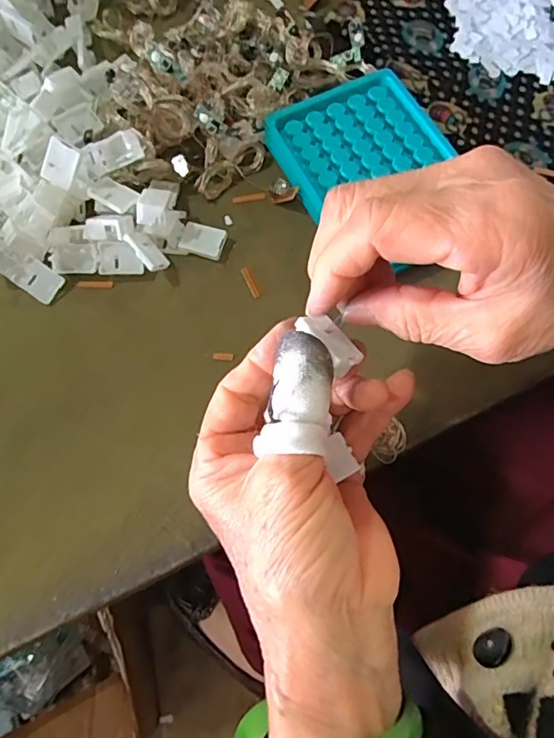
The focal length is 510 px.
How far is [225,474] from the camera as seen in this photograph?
0.206 meters

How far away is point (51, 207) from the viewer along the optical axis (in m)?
0.311

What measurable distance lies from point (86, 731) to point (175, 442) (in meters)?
0.551

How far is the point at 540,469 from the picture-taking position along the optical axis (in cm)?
37.0

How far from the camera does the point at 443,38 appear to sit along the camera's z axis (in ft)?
1.250

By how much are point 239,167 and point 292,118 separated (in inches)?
1.86

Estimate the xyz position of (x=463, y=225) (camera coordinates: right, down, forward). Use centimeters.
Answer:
(5.6, -4.3, 15.4)

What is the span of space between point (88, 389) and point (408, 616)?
0.232m

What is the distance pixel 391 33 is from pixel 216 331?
10.47 inches

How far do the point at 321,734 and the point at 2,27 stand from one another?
46.3 centimetres

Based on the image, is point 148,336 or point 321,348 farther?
point 148,336

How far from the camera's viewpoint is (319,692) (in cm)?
17.8

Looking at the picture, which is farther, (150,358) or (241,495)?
(150,358)

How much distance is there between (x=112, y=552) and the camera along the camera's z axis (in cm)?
26.8

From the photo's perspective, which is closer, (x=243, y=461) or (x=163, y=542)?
(x=243, y=461)

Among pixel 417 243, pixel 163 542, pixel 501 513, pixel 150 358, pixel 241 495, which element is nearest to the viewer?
pixel 417 243

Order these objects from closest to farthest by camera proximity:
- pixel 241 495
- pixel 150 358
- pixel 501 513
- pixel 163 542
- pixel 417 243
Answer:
pixel 417 243, pixel 241 495, pixel 163 542, pixel 150 358, pixel 501 513

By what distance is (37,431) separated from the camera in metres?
0.293

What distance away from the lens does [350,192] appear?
179 mm

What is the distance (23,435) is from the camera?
29.2 cm

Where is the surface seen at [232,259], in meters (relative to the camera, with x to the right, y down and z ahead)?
(-0.028, -0.070, 0.327)

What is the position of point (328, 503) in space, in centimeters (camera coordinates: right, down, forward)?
(1.9, 4.8, 18.3)

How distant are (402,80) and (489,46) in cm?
7.6
